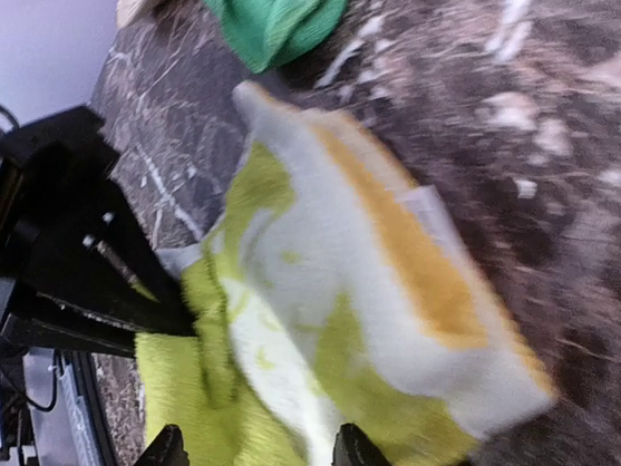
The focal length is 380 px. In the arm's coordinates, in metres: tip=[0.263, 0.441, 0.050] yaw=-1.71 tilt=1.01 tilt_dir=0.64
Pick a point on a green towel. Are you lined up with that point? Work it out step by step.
Green towel: pixel (273, 22)
Where the gripper would land if lowered vertically: (316, 427)
Gap right in the picture ≈ -0.002 m
Gap up in the picture ≈ 0.144 m
Picture right, in the arm's axes = (cos(yaw), sin(yaw)) = (cos(-1.71), sin(-1.71)) = (-0.139, -0.990)
Picture up, in the arm's axes = (-sin(yaw), cos(yaw)) = (0.990, -0.139)
Move = gap right × picture right + gap up × picture up = -0.002 × (-0.139, -0.990) + 0.144 × (0.990, -0.139) = (0.143, -0.018) m
Target = tip + move = (0.263, 0.441) + (0.143, -0.018) = (0.406, 0.423) m
Length of the move = √(0.143² + (-0.018)²) = 0.144 m
Lined up (within 0.02 m)? 0.144 ≥ 0.02, so no
